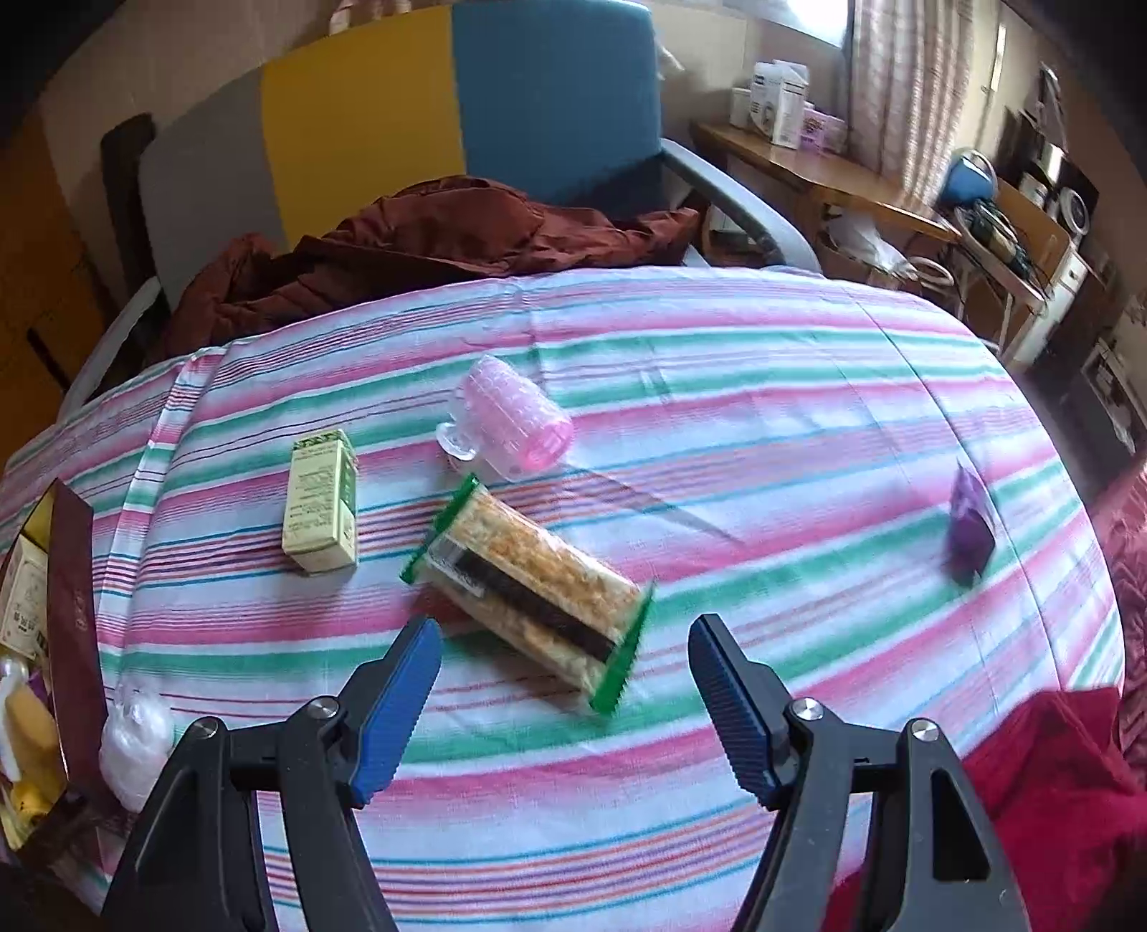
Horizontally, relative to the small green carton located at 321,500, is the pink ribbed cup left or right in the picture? Right
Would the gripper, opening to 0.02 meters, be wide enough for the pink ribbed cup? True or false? False
